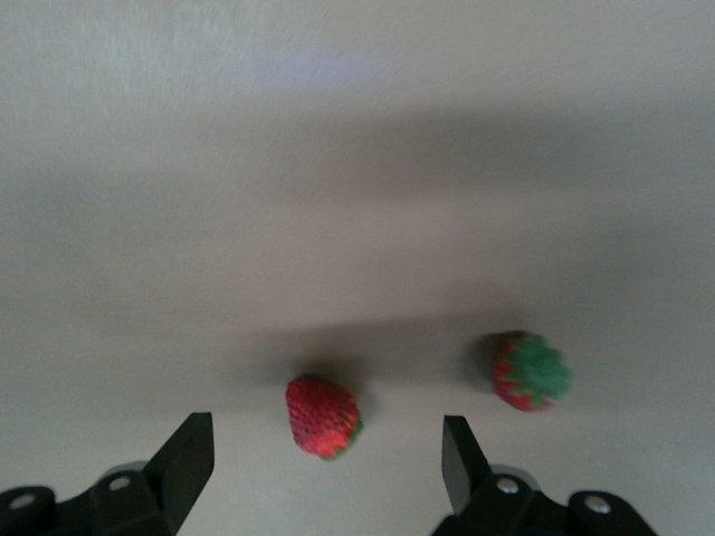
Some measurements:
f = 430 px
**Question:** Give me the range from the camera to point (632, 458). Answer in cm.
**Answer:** 22.6 cm

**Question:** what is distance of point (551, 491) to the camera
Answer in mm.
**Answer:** 235 mm

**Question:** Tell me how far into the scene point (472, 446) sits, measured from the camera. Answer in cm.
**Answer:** 12.6 cm

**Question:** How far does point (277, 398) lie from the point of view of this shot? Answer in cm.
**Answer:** 21.3 cm

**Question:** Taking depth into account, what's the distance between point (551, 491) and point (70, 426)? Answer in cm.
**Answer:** 25.7 cm

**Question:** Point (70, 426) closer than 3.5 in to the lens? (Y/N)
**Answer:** N

